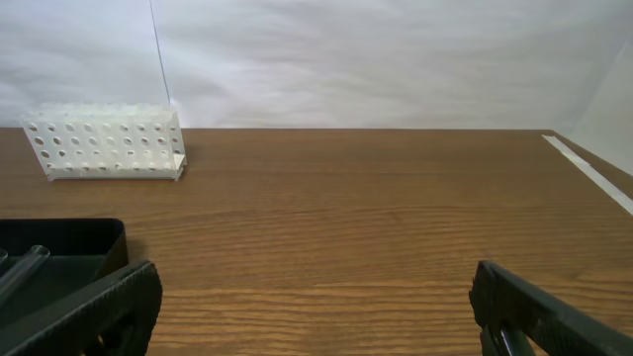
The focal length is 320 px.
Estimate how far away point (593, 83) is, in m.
0.643
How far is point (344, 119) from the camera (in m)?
0.635
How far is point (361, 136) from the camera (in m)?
0.612
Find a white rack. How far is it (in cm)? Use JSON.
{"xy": [111, 141], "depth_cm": 42.6}
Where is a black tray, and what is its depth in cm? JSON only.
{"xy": [84, 241], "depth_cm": 31.9}
